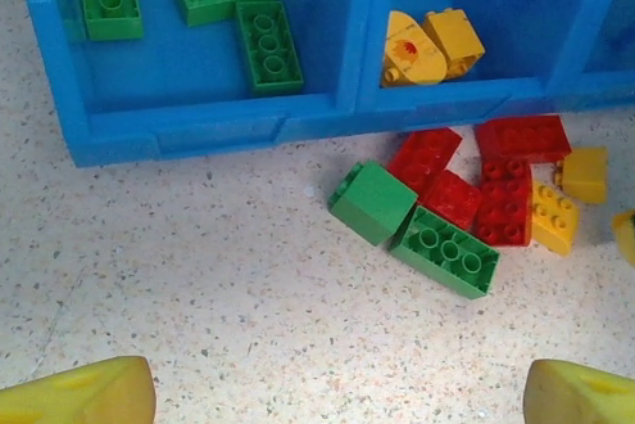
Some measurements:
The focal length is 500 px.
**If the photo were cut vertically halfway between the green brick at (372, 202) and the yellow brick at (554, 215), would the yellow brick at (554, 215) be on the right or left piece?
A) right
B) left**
A) right

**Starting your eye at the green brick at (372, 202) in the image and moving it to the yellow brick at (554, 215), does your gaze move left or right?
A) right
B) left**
A) right

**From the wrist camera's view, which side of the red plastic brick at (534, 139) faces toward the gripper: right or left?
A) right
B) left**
B) left

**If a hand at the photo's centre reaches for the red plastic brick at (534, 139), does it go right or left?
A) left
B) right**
B) right

